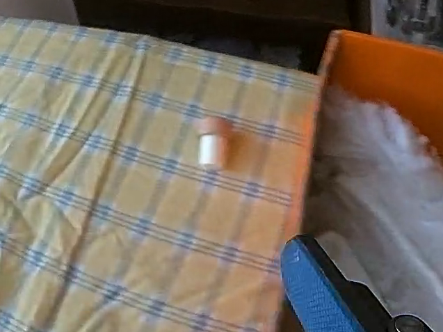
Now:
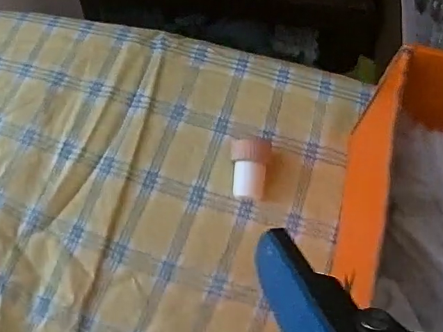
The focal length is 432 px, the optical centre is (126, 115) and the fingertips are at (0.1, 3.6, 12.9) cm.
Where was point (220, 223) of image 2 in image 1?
[188, 188]
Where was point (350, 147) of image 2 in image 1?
[305, 128]
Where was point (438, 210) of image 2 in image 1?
[372, 168]
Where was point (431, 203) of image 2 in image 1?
[366, 162]
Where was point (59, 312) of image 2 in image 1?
[50, 263]
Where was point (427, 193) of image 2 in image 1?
[361, 153]
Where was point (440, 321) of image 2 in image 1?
[387, 272]
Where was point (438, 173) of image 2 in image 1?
[370, 136]
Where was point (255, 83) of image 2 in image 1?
[222, 76]
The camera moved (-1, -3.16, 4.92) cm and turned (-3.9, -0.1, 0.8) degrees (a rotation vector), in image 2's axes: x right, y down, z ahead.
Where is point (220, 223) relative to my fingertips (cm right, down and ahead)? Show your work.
In image 1: (188, 188)
Lens distortion: small
Corrected for the turn = (188, 188) rotated by (3.9, 0.1, -0.8) degrees = (189, 157)
Parallax in y = 157 − 223 = -66 px
Pixels from centre = 157 − 115 = 42 px
Depth = (focal length × move down − pixels from centre × move ahead) ÷ parallax = (432 × (-3.16) − 42 × 4.92) ÷ (-66) = (-1365.12 − 206.64) ÷ (-66) = -1571.76 ÷ (-66) = 23.8 cm
Right of the camera ≈ 5.4 cm
Down from the camera ≈ 6.3 cm
From the fingertips = (right, down, depth) − fingertips = (5.4, 6.3, 23.8) − (0.1, 3.6, 12.9) = (5.3, 2.7, 10.9) cm
Between the fingers? no
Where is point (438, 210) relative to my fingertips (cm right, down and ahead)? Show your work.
In image 1: (372, 168)
Lens distortion: too large to triangulate
Depth by eye ≈ 16.3 cm
Right of the camera ≈ 14.9 cm
Down from the camera ≈ 4.6 cm
From the fingertips = (right, down, depth) − fingertips = (14.9, 4.6, 16.3) − (0.1, 3.6, 12.9) = (14.8, 1.0, 3.4) cm
Between the fingers? no
